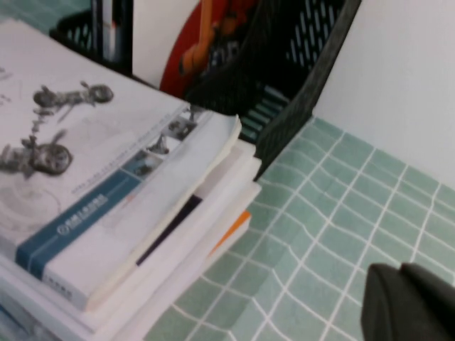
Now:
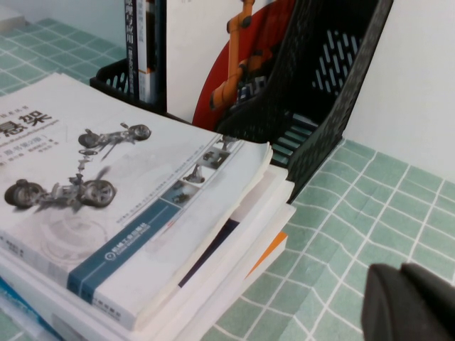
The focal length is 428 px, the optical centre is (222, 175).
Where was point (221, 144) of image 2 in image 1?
[188, 114]
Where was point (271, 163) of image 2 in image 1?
[240, 137]
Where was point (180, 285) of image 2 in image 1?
[137, 264]
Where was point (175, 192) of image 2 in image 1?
[137, 163]
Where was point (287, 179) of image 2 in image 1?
[254, 156]
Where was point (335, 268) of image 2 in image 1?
[296, 250]
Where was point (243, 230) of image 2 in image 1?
[206, 207]
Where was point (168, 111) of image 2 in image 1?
[133, 73]
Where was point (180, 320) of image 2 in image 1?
[135, 301]
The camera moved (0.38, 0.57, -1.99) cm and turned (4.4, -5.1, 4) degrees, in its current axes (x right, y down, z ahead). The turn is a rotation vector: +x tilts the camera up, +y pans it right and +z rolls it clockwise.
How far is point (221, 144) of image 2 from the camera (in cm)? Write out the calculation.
Match in image 1: (188, 114)
Lens distortion: small
Without the rotation = (188, 114) rotated by (-4.4, 5.1, -4) degrees = (223, 149)
Disparity in y = 149 - 144 = 5 px, too small to triangulate
Depth ≈ 39.4 cm
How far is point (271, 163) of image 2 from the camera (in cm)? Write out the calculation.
Match in image 1: (240, 137)
Lens distortion: small
Without the rotation = (240, 137) rotated by (-4.4, 5.1, -4) degrees = (277, 167)
Disparity in x = 277 - 271 = 6 px, too small to triangulate
Depth ≈ 40.9 cm
